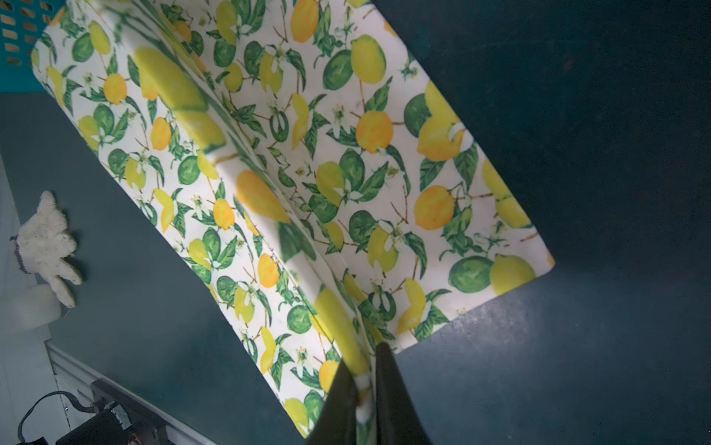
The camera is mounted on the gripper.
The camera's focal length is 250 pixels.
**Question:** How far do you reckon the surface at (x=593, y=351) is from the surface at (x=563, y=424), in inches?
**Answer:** 1.8 inches

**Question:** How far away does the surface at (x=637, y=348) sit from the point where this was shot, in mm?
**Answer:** 116 millimeters

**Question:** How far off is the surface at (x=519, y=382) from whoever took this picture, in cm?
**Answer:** 14.0 centimeters

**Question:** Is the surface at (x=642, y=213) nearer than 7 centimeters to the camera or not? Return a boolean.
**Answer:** false

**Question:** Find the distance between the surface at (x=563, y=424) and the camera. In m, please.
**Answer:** 0.134 meters

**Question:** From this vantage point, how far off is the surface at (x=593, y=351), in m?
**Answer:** 0.123 meters

